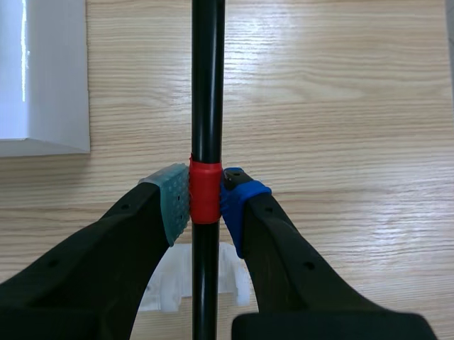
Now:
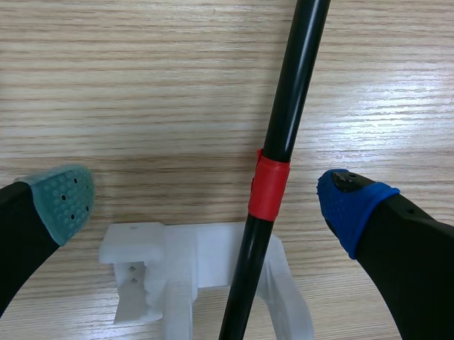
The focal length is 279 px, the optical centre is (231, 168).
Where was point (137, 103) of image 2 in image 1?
[153, 166]
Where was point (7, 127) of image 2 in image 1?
[84, 183]
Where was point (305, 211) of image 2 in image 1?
hidden
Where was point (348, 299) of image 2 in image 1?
hidden
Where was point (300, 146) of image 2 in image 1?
hidden
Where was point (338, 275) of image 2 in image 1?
hidden
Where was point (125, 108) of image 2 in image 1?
[146, 170]
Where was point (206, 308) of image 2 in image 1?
hidden
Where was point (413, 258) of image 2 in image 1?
on the gripper
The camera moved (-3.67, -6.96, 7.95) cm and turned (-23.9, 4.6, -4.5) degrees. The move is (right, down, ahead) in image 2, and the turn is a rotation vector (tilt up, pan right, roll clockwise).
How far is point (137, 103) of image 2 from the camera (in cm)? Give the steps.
In image 1: (153, 166)
Lens distortion: small
Corrected for the turn = (153, 166) rotated by (23.9, -4.6, 4.5) degrees = (124, 32)
Parallax in y = 32 − 103 = -71 px
Pixels from centre = 32 − 168 = -136 px
Depth = (focal length × move down − pixels from centre × move ahead) / parallax = (279 × (-6.96) − (-136) × 7.95) / (-71) = (-1941.84 − (-1081.2)) / (-71) = -860.64 / (-71) = 12.1 cm
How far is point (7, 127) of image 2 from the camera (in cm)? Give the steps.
In image 1: (84, 183)
Lens distortion: too large to triangulate
Estimated depth ≈ 11.9 cm
